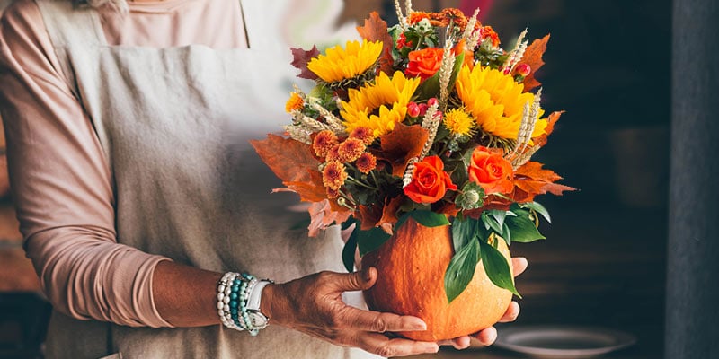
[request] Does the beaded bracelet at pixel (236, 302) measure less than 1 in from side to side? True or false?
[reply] False
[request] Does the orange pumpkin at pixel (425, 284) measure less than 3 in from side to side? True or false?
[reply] False
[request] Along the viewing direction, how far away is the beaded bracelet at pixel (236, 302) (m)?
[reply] About 1.400 m
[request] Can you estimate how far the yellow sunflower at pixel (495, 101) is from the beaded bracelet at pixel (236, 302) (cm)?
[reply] About 39.5 cm
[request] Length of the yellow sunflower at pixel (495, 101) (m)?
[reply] About 0.106 m
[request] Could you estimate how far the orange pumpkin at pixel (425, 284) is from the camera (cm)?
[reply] About 130.1 cm
